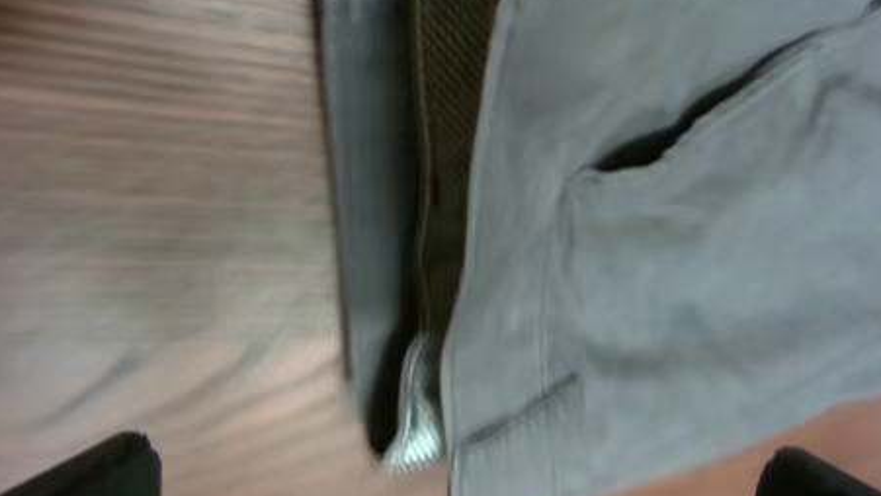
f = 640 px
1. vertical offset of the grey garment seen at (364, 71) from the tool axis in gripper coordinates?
Up 4.3 cm
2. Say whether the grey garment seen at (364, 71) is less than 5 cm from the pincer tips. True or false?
False
